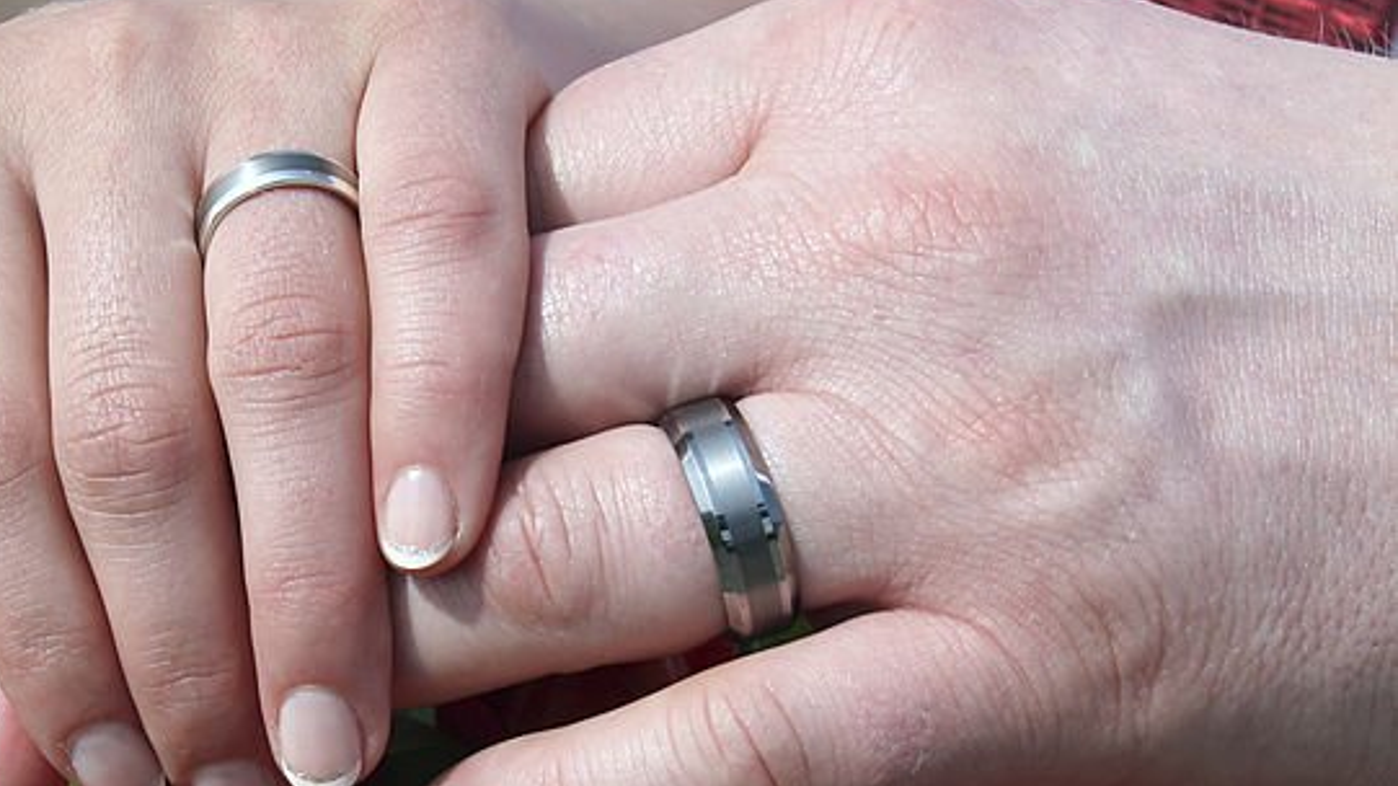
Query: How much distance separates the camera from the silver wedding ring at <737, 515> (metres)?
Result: 0.339 metres
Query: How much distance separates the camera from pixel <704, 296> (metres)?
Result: 0.349 metres
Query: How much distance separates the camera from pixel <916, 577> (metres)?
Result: 0.344 metres
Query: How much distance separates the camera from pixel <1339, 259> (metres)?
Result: 0.358 metres
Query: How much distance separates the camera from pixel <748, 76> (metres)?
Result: 0.364 metres
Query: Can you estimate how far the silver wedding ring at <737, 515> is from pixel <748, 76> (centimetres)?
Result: 5.3 centimetres
